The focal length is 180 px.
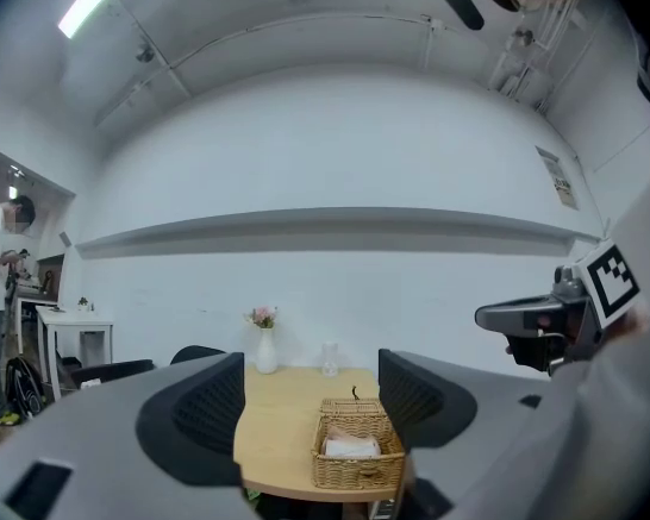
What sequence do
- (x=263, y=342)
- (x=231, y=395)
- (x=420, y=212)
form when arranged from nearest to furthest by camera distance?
(x=231, y=395)
(x=263, y=342)
(x=420, y=212)

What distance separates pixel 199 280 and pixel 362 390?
1.011 meters

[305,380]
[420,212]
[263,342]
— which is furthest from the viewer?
[420,212]

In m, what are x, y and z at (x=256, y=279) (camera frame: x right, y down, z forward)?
(-0.355, 0.099, 0.887)

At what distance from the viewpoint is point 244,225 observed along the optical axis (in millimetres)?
940

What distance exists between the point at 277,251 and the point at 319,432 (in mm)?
793

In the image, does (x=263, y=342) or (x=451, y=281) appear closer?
(x=263, y=342)

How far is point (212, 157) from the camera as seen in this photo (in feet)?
3.076

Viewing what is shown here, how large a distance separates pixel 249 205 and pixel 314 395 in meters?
0.862

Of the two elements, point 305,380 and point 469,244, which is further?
point 469,244

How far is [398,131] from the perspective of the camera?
883 mm

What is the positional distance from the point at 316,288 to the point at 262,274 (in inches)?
11.45

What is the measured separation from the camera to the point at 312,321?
2.688 ft

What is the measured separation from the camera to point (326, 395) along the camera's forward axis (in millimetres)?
525

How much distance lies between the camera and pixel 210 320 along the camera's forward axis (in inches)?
33.21

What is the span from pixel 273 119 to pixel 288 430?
152.1 cm

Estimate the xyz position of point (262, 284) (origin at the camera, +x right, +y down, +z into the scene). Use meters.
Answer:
(-0.319, 0.128, 0.877)

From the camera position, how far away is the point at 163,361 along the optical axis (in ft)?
2.584

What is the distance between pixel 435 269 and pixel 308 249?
0.652m

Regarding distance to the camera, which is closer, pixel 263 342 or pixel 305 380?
pixel 305 380

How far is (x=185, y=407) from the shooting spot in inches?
1.40

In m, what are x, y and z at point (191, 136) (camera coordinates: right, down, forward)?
(-1.039, -1.007, 1.046)

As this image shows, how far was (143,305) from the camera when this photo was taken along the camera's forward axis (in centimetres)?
88.8
